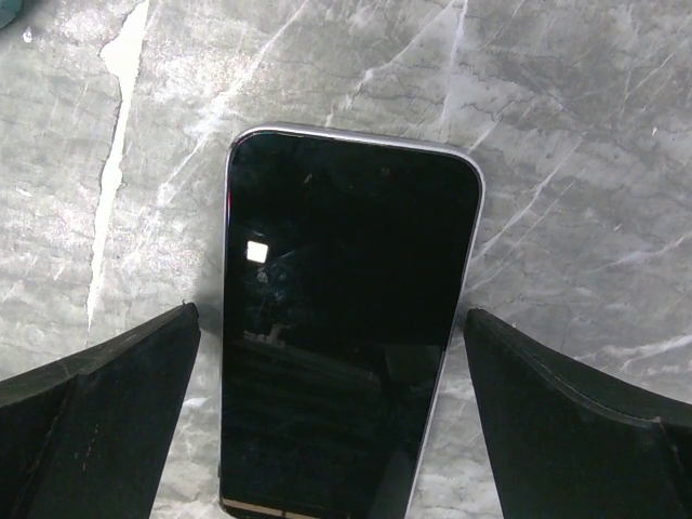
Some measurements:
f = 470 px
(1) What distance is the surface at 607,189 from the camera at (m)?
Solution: 0.136 m
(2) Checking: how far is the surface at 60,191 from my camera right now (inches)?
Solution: 5.5 in
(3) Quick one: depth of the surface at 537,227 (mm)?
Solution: 141 mm
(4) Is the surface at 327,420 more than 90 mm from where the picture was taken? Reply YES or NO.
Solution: YES
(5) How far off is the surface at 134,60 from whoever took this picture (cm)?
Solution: 12.7 cm
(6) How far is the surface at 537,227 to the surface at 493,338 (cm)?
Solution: 4.3 cm
